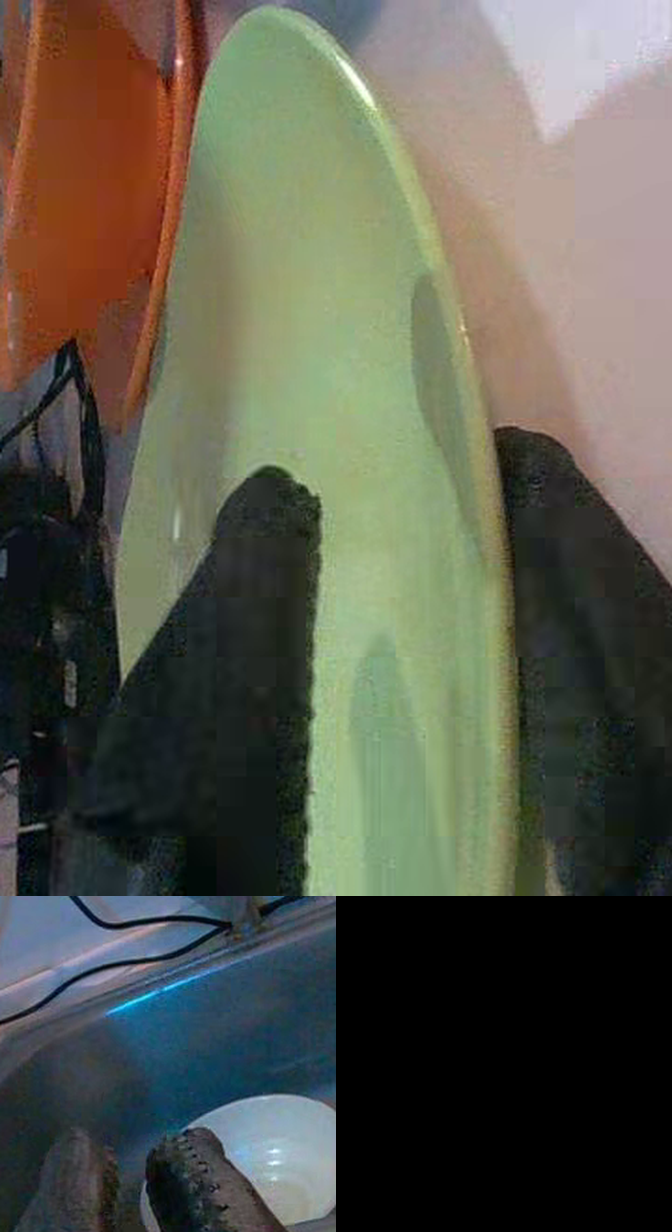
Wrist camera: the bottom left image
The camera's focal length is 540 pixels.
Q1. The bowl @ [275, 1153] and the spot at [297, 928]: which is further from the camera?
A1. spot at [297, 928]

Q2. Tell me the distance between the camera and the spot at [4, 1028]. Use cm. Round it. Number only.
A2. 58

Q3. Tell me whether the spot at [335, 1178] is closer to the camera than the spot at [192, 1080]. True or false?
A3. true

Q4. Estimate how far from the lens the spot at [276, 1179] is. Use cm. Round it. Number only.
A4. 41

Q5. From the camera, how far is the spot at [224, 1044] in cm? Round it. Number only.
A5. 52

